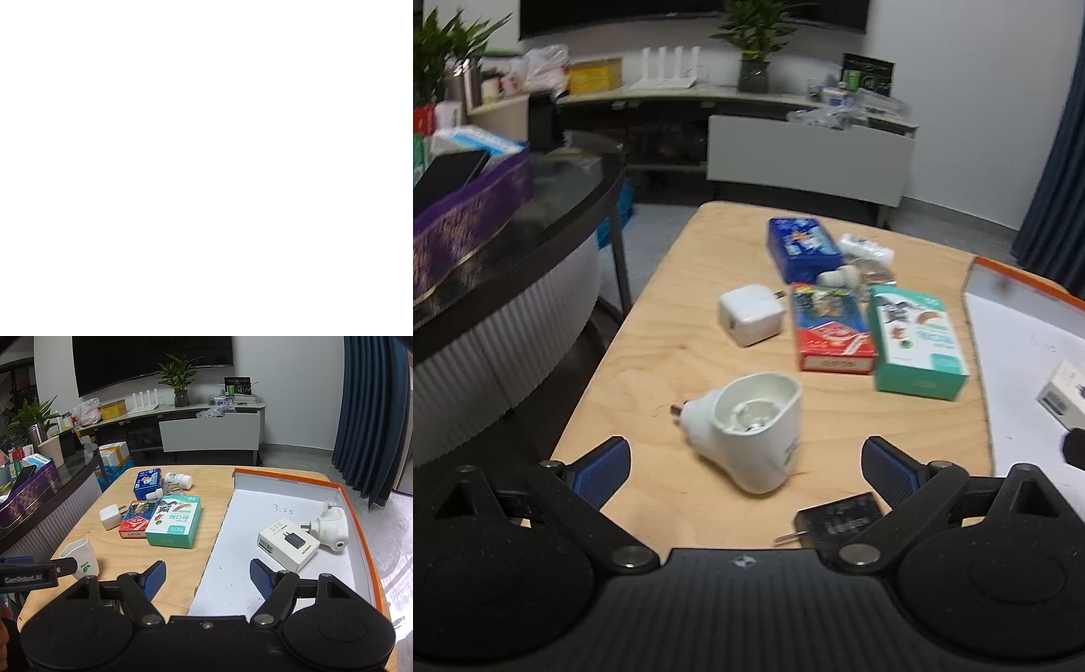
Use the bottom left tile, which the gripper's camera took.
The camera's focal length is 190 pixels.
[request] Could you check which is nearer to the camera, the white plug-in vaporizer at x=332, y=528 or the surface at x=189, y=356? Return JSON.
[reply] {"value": "white plug-in vaporizer at x=332, y=528"}
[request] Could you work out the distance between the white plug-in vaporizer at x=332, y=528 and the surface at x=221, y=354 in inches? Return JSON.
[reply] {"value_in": 55.6}
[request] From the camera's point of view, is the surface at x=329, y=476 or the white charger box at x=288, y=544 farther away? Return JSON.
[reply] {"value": "surface at x=329, y=476"}
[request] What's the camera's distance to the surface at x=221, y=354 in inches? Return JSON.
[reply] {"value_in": 39.5}
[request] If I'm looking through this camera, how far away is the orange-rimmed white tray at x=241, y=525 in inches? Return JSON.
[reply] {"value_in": 12.6}
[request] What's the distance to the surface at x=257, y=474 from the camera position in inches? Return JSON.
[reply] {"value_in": 14.5}
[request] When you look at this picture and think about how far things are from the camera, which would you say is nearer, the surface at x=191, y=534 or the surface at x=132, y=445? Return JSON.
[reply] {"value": "surface at x=191, y=534"}
